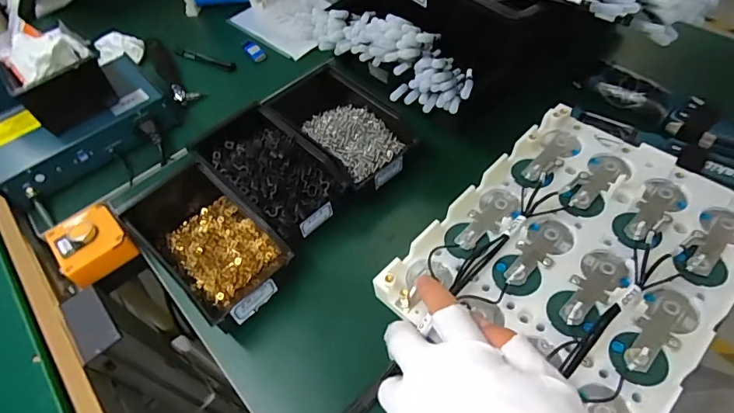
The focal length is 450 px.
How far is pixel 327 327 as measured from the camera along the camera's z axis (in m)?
0.471

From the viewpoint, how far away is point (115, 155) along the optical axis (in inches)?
24.38

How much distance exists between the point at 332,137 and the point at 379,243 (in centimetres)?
14.1

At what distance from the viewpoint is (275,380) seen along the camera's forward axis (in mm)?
441

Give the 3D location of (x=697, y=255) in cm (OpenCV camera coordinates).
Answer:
(22.2, 3.3, 30.4)

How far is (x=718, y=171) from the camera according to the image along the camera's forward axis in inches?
18.60

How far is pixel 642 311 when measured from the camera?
0.283m

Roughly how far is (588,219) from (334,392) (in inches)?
11.11

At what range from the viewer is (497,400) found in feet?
0.708

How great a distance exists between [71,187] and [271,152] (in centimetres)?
29.5

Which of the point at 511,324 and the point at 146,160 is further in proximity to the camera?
the point at 146,160

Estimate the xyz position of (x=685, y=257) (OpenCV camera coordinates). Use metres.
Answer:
(0.215, 0.034, 0.306)

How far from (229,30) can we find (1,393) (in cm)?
63.7

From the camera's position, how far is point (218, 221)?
0.530m

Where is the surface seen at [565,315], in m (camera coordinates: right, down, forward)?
(0.128, 0.070, 0.291)

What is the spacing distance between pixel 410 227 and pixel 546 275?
238mm

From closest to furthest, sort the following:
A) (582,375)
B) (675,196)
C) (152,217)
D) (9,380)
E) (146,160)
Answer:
(582,375) < (675,196) < (9,380) < (152,217) < (146,160)

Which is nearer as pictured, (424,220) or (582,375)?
(582,375)

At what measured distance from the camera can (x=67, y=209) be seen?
59.6cm

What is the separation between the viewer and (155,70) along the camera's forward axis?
759 millimetres

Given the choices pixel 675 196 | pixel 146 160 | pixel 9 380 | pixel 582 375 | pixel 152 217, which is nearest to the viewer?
pixel 582 375

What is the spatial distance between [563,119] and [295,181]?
0.905 ft

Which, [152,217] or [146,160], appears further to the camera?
[146,160]
